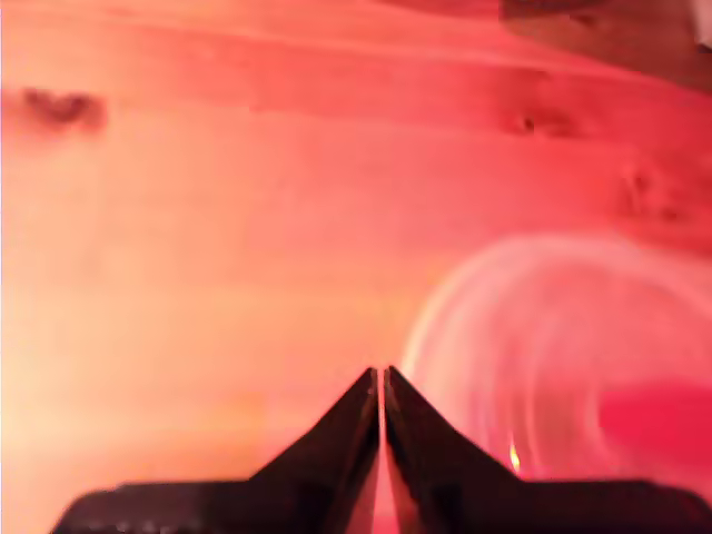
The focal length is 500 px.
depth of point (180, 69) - 26.5 centimeters
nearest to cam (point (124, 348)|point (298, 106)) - point (124, 348)
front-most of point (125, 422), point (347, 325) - point (125, 422)
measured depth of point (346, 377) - 22.3 centimeters
